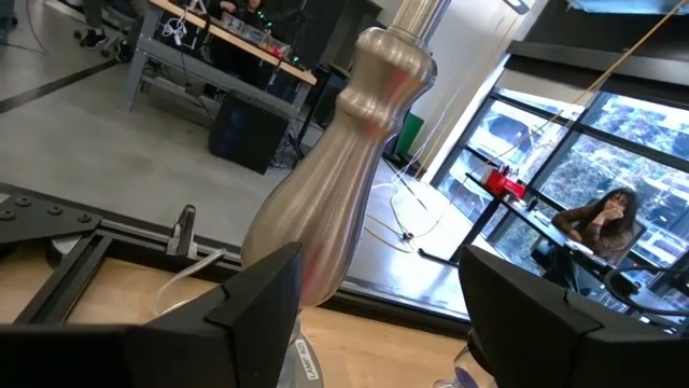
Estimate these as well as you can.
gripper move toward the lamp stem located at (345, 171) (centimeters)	1.2 to the left, 1.1 up and 6.2 forward
